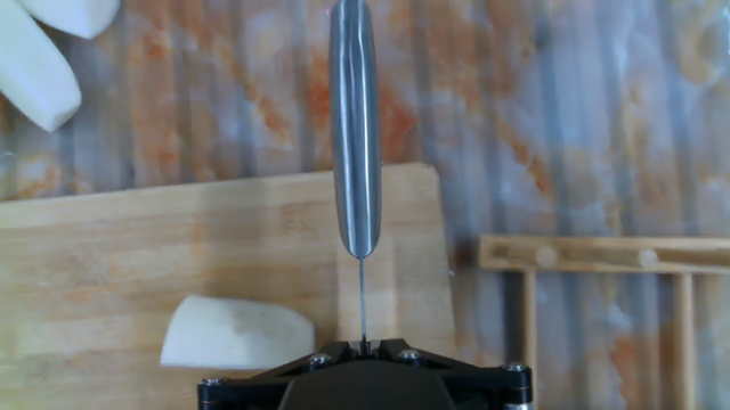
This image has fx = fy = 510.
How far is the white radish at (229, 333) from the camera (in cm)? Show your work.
Real span ≈ 8.1 cm
Edges: (168, 330), (314, 339)
Span in the image = √((314 - 168)² + (339 - 330)²) = 146 px
Depth = focal length · real span / span in the image = 510 · 8.1 / 146 = 28.3 cm
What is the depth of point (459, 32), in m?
0.342
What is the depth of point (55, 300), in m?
0.323
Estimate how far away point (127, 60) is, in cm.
34.9
